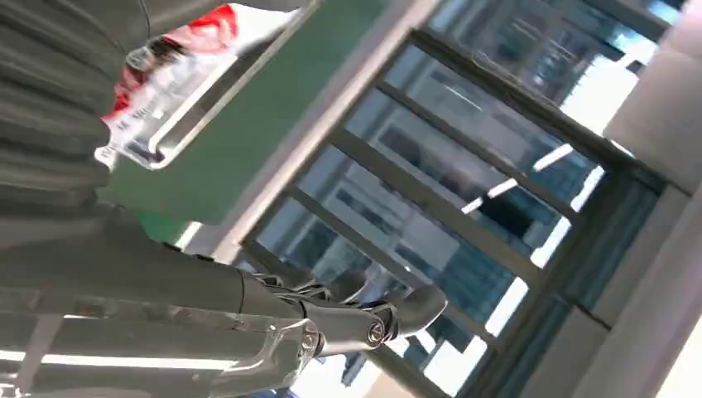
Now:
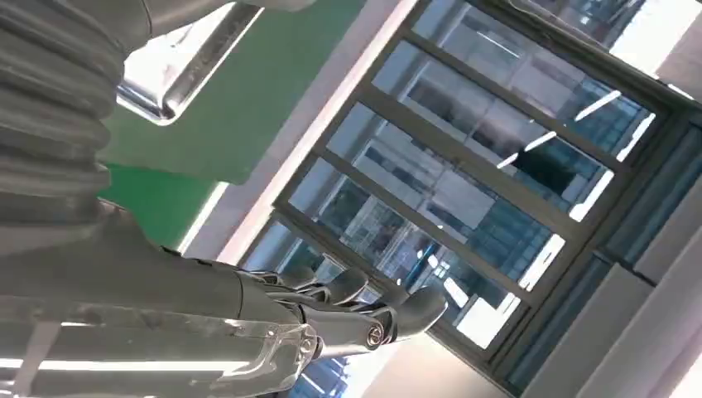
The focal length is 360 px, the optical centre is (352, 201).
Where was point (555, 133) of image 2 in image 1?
[515, 180]
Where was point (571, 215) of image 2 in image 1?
[532, 259]
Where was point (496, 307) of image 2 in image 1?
[462, 351]
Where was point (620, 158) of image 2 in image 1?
[574, 206]
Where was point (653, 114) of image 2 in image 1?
[600, 167]
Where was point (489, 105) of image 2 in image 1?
[454, 152]
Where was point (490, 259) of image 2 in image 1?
[456, 302]
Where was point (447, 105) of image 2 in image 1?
[415, 150]
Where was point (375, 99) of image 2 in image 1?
[347, 142]
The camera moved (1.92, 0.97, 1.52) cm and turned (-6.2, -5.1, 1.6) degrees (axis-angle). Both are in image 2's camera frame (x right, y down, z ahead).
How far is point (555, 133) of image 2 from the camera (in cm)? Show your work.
Same point in image 1: (515, 180)
Lens distortion: small
Without the rotation = (515, 180) rotated by (6.2, 5.1, -1.6) degrees = (557, 133)
Shift in x = 557 - 555 = 2 px, too small to triangulate
Depth ≈ 289.4 cm
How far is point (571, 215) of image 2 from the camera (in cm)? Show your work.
Same point in image 1: (532, 259)
Lens distortion: small
Without the rotation = (532, 259) rotated by (6.2, 5.1, -1.6) degrees = (573, 216)
Shift in x = 573 - 571 = 2 px, too small to triangulate
Depth ≈ 281.3 cm
